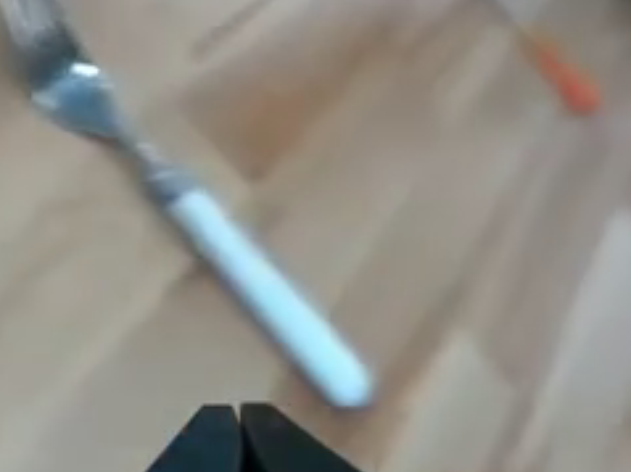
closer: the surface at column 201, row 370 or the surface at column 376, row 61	The surface at column 201, row 370
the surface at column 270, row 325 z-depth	264 mm
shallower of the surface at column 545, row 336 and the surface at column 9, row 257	The surface at column 9, row 257
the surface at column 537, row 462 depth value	322 mm
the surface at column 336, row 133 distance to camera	327 mm
